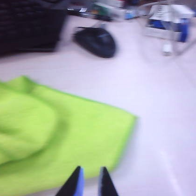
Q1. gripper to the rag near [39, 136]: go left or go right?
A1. Left

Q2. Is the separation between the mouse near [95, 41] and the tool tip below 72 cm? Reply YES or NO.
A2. YES

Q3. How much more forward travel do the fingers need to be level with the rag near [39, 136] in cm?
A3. Around 10.8 cm

